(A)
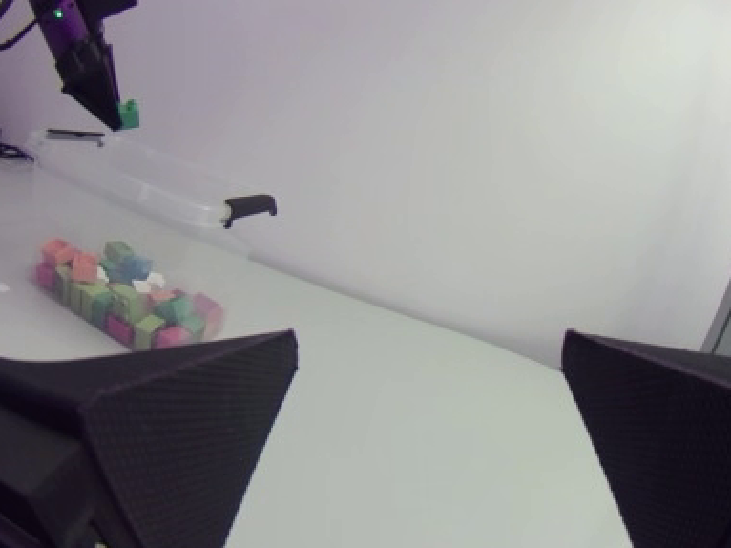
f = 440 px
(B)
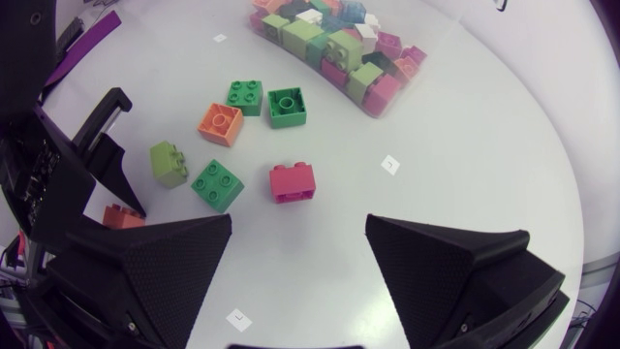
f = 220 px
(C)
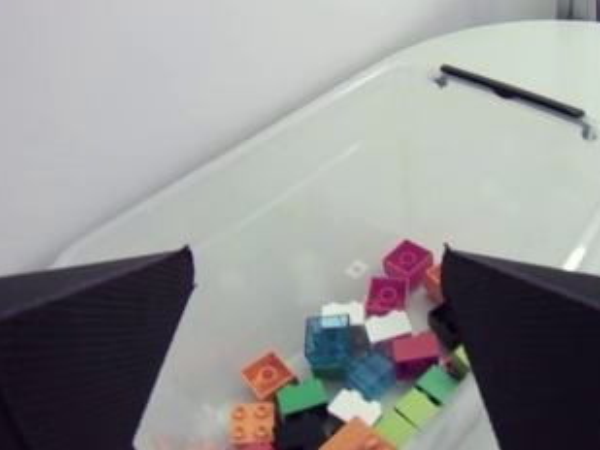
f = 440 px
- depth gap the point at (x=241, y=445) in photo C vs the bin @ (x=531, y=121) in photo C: 4 centimetres
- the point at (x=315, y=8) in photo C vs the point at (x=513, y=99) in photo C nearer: the point at (x=513, y=99) in photo C
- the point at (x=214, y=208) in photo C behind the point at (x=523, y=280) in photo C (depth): 18 centimetres
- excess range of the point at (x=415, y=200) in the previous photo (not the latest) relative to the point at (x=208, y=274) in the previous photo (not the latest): 10 centimetres
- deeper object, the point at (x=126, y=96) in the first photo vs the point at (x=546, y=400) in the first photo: the point at (x=126, y=96) in the first photo
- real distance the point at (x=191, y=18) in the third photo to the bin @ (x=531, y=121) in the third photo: 40 centimetres
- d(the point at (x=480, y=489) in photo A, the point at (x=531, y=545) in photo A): 8 centimetres
